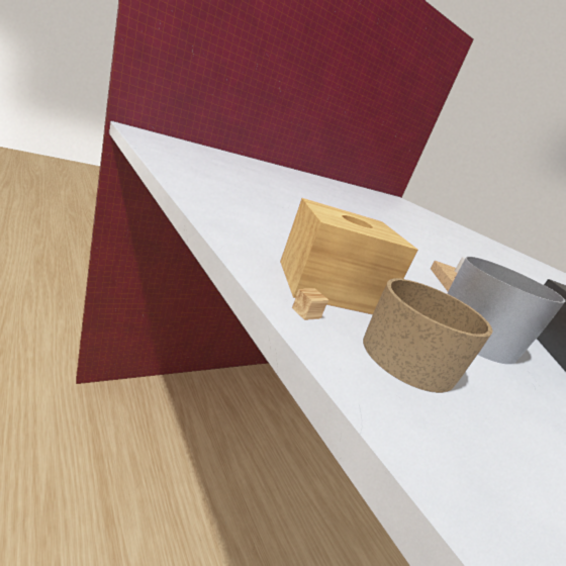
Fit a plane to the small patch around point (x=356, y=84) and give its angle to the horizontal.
90 deg.

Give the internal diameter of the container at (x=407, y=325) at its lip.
7 centimeters.

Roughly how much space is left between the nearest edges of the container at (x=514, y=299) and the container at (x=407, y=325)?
4 centimeters.

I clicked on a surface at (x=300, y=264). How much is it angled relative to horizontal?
89 deg.

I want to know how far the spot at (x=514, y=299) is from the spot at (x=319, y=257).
17 centimeters.

